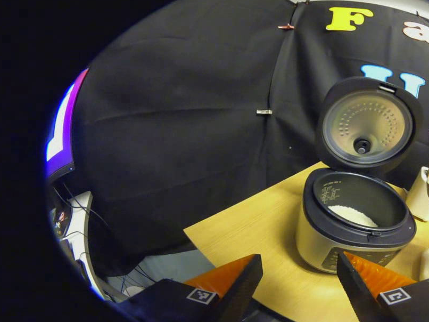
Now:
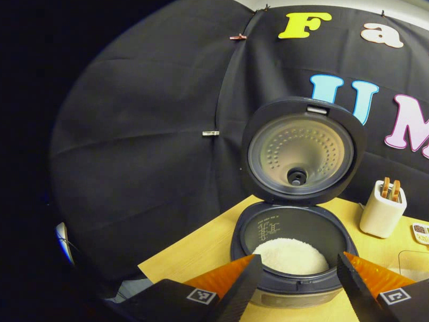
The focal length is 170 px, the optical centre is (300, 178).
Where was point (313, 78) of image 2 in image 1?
[363, 68]
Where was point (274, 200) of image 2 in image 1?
[338, 166]
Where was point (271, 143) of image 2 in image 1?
[344, 112]
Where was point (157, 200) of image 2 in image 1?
[205, 171]
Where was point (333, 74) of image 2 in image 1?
[382, 65]
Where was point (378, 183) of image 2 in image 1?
[423, 168]
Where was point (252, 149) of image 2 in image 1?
[328, 116]
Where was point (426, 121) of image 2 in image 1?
out of view
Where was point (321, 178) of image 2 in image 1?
[382, 150]
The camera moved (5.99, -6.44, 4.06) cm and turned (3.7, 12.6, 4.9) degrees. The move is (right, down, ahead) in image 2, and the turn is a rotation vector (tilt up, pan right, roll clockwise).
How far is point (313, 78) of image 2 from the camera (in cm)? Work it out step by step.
Match in image 1: (363, 68)
Lens distortion: too large to triangulate
Estimated depth ≈ 71.0 cm
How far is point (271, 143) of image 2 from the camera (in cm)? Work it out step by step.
Match in image 1: (344, 112)
Lens distortion: too large to triangulate
Estimated depth ≈ 30.1 cm
